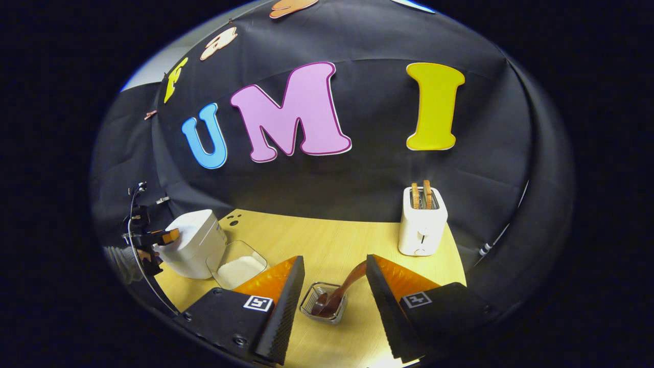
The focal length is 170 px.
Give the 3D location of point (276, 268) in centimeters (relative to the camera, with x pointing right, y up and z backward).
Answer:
(-4.2, -7.4, -11.4)

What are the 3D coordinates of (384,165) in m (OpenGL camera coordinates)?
(0.165, 0.075, -0.452)

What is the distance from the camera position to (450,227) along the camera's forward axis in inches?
18.51

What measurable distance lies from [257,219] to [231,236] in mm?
168

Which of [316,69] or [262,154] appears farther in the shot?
[262,154]

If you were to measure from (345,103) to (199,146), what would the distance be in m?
0.624

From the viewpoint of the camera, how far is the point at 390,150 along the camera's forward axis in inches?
16.45

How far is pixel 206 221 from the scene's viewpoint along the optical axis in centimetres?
43.3

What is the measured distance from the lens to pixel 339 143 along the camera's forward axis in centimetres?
42.2

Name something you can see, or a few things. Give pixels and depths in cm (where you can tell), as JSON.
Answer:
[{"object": "toaster", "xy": [421, 225], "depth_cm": 33.7}, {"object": "wooden spoon", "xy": [340, 292], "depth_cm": 24.3}, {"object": "rice cooker", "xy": [194, 243], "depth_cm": 33.3}, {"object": "wire chopstick holder", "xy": [323, 302]}]

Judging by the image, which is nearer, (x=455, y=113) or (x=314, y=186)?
(x=455, y=113)

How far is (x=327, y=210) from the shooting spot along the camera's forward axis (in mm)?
619

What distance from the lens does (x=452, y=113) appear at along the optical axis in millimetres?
292

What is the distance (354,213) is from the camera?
593 millimetres

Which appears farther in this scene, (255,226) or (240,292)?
(255,226)

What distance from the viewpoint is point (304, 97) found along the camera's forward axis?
0.358 metres

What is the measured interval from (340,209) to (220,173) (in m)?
0.546

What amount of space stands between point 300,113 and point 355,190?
31.9 cm
